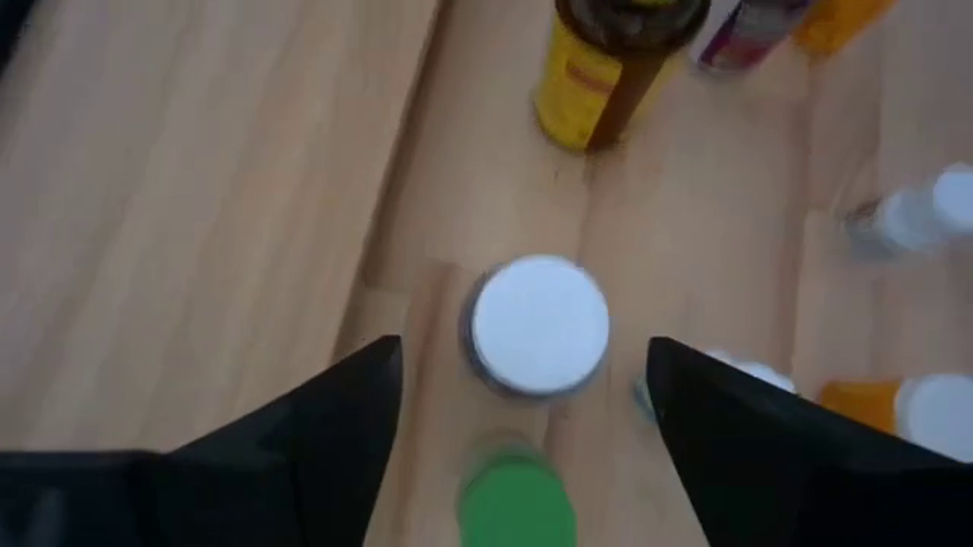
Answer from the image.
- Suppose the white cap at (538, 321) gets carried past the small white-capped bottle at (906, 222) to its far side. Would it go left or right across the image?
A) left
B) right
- B)
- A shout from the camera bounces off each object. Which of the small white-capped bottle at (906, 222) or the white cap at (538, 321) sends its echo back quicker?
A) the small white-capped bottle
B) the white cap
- B)
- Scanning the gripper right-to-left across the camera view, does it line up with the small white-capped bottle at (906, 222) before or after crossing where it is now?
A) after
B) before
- B)
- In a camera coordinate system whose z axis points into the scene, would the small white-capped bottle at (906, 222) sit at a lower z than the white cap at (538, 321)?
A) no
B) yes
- A)
